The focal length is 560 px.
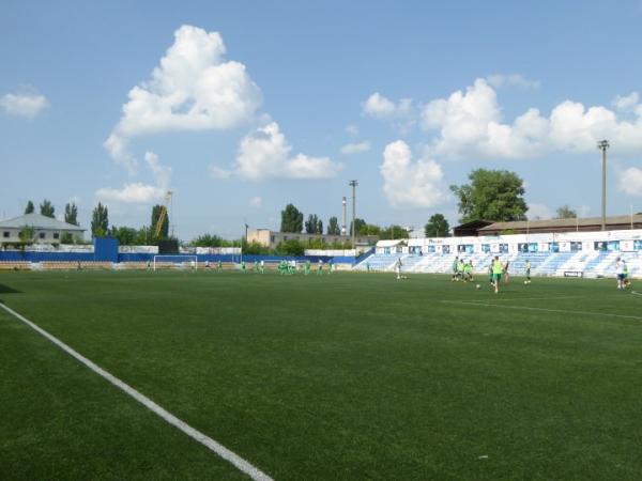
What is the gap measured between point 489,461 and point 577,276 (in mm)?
53461

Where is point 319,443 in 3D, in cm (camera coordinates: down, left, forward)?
(185, 1, 511)

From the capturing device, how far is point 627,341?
37.4ft

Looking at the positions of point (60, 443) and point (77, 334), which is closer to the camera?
point (60, 443)

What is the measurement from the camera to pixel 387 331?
1288cm

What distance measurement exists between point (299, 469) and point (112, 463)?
1.56m

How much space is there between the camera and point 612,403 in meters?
6.52

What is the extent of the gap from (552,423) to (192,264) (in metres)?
75.3

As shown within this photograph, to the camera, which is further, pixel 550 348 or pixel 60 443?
pixel 550 348

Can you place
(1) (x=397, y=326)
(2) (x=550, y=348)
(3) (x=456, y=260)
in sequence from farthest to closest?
(3) (x=456, y=260) > (1) (x=397, y=326) > (2) (x=550, y=348)

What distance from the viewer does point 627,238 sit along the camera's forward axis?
51.9m

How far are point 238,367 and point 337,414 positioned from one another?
9.78 ft

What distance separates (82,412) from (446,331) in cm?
874

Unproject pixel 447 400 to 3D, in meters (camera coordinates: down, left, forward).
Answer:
(1.90, -1.51, 6.64)

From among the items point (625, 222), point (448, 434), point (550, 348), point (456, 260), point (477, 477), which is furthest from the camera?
point (625, 222)

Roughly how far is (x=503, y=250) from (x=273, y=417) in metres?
61.4

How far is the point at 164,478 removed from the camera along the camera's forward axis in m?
4.32

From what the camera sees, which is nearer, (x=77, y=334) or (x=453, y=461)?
(x=453, y=461)

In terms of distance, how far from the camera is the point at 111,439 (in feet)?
17.1

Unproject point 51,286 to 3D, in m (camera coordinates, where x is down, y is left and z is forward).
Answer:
(2.65, 15.31, 31.80)

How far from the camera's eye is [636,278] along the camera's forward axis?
157ft

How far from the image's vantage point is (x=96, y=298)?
22938 mm

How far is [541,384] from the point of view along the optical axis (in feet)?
24.8
